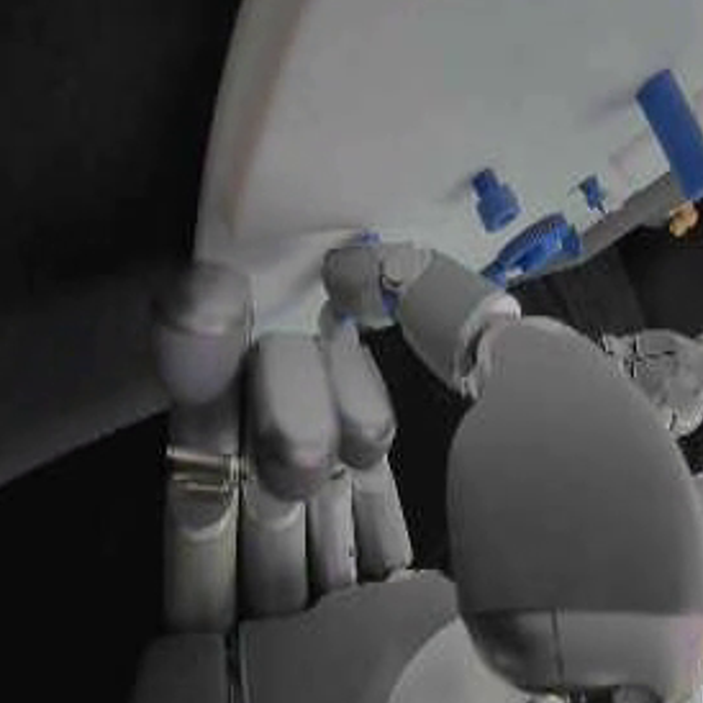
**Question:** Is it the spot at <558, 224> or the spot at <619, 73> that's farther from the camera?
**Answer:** the spot at <558, 224>

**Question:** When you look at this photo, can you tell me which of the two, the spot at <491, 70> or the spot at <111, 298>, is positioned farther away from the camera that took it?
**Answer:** the spot at <111, 298>

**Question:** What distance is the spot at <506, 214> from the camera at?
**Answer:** 104 millimeters

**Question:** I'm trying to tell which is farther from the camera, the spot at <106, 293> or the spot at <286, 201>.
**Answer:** the spot at <106, 293>

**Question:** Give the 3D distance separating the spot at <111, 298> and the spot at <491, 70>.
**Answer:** 131 millimeters

